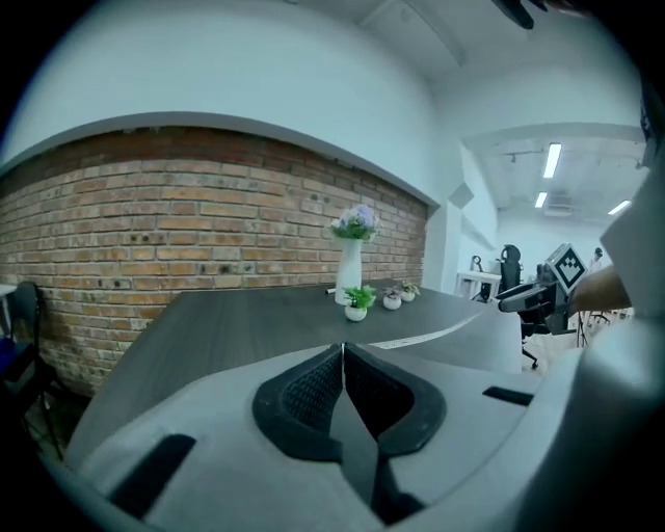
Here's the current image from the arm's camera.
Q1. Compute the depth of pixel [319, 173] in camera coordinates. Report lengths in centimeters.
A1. I'd say 71.8 cm.

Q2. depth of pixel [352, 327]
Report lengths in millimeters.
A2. 389 mm or so.

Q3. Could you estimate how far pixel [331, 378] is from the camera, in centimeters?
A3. The depth is 8.9 cm.

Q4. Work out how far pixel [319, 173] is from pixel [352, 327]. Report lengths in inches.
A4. The distance is about 28.4 in.

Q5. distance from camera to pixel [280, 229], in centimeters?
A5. Looks like 66.3 cm.

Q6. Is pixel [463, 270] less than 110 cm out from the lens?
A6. No

